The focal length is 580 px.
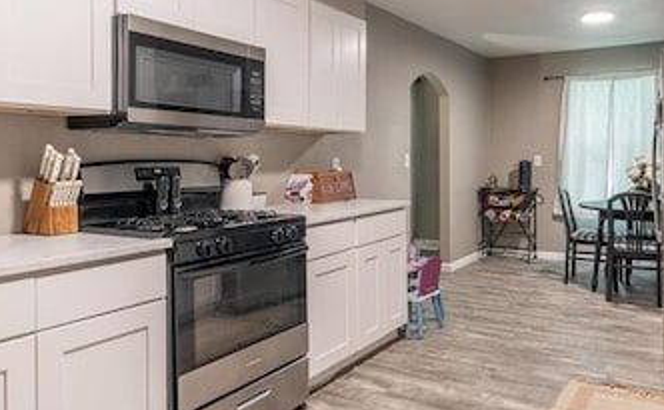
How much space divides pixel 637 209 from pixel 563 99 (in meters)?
2.08

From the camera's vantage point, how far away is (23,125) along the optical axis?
7.51ft

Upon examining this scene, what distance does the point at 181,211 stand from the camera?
2.83 metres

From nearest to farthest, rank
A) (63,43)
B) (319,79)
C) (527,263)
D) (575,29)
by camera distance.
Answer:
(63,43)
(319,79)
(575,29)
(527,263)

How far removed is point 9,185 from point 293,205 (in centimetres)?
166

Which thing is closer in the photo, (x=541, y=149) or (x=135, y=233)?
(x=135, y=233)

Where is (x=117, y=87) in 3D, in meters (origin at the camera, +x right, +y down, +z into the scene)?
(-0.82, -0.46, 2.28)

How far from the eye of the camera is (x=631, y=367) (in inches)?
127

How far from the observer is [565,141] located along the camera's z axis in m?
6.39

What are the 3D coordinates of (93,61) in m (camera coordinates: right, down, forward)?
(-0.88, -0.54, 2.22)

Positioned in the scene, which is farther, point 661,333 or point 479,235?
point 479,235

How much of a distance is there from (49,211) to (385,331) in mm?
2036

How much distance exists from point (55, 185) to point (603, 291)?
4476 millimetres

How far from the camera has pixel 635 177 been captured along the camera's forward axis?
5134mm

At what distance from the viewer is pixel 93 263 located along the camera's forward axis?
6.29 feet

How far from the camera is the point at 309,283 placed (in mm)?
2887

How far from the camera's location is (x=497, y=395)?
9.52ft

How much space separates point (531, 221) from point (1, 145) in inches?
221

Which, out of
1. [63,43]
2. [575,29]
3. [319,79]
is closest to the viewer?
[63,43]

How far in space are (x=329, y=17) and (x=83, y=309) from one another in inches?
88.8

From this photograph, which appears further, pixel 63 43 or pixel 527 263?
pixel 527 263

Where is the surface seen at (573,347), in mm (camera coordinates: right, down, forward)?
(1512, 880, 3580)

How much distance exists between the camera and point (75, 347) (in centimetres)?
188
